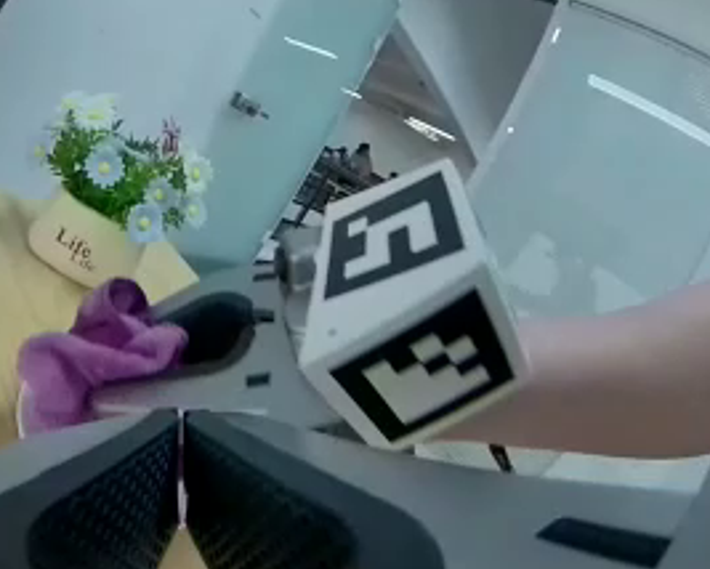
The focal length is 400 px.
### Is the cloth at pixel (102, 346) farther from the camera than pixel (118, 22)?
no

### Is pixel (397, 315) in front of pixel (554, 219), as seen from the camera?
yes

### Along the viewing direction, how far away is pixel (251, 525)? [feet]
0.3 ft

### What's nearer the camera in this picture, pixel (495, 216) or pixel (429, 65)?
pixel (495, 216)

